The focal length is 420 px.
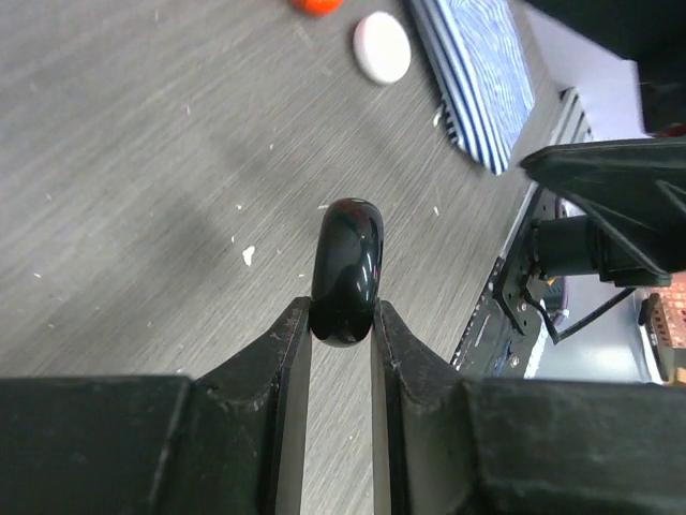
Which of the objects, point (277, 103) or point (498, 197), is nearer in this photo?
point (277, 103)

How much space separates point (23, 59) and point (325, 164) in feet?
0.53

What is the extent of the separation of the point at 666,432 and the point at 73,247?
202mm

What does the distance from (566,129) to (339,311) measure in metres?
0.59

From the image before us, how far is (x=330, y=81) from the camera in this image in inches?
11.26

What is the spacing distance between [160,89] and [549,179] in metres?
0.18

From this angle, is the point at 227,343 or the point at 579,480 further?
the point at 227,343

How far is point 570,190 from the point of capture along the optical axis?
140 mm

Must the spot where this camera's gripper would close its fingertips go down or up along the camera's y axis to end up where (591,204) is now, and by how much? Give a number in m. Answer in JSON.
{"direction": "up", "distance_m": 0.036}

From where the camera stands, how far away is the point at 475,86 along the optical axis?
14.03 inches

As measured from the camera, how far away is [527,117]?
498 millimetres

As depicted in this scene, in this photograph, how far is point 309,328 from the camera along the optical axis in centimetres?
13.6

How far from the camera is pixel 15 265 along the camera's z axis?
0.16 metres

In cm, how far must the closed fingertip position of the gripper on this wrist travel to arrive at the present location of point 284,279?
10.3

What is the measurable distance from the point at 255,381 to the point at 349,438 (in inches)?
8.49

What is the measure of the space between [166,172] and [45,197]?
5.3 cm

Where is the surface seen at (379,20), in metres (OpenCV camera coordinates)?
(0.027, -0.171, 0.299)

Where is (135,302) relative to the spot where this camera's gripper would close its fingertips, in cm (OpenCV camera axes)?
(-9.3, 0.3, 4.2)

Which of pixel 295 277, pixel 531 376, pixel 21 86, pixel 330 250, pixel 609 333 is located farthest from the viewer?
pixel 609 333

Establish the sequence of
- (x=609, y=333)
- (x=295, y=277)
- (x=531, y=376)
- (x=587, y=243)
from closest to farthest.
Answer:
(x=295, y=277), (x=587, y=243), (x=531, y=376), (x=609, y=333)

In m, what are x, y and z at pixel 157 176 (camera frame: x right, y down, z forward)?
(-0.090, -0.040, 0.203)

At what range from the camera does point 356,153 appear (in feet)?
0.97

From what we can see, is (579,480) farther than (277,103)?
No

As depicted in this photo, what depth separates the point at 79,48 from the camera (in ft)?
0.61

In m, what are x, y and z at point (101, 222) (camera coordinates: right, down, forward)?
(-0.107, -0.016, 0.185)

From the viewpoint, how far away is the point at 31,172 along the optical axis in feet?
0.56

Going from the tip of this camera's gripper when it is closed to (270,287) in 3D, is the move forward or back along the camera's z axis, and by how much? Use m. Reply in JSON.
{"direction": "forward", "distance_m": 0.091}
